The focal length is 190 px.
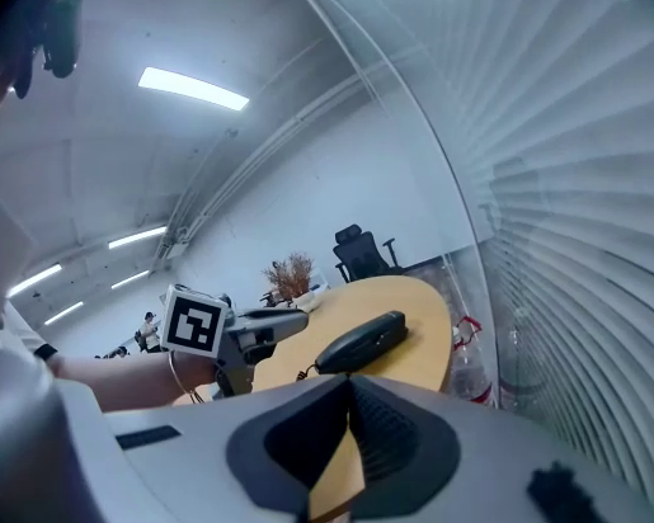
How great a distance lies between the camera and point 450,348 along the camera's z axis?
259mm

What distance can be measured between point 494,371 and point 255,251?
14.421 feet

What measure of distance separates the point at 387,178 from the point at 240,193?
122.78 inches

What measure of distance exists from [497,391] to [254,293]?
4.80 metres

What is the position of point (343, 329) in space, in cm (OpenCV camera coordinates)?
(4.6, 20.0, 53.8)

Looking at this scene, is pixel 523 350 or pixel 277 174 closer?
pixel 523 350

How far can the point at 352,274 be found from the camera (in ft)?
7.67

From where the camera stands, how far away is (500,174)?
20.0cm

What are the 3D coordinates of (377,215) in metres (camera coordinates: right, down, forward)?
(0.818, -0.770, 3.028)

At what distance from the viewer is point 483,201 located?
0.30 meters

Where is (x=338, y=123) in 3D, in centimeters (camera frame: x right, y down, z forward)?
(13.9, -231.4, 287.2)

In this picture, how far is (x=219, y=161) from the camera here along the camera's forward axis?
3.42 m

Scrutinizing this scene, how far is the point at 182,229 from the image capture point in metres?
4.47

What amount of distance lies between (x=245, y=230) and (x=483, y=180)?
177.48 inches

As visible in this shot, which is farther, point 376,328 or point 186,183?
point 186,183

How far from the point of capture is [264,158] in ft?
9.93

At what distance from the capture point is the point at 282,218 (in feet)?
12.31

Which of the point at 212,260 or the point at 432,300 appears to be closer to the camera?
the point at 432,300

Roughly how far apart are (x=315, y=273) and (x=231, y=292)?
3.15 metres

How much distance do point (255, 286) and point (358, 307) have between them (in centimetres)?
430.5

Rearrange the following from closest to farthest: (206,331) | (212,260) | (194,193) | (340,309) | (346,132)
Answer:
(206,331)
(340,309)
(346,132)
(194,193)
(212,260)

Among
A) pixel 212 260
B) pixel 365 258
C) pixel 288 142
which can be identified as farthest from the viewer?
pixel 212 260

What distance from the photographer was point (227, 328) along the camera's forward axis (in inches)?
8.39
